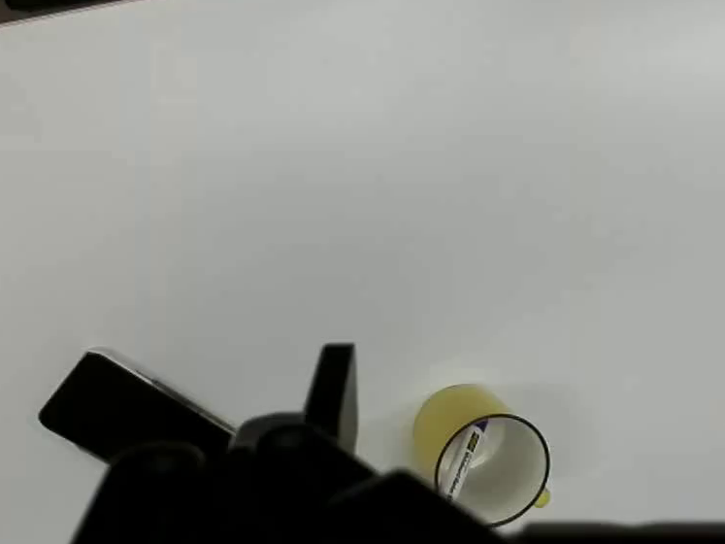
The distance from the camera to the phone near (133, 408) is 22.1 inches.
The depth of the point at (117, 309) is 21.8 inches.
The actual distance between the phone near (133, 408) and the point at (287, 245) is close to 6.8 inches.
The Euclidean distance from the point at (635, 196) to the point at (182, 119) measures 15.1 inches.
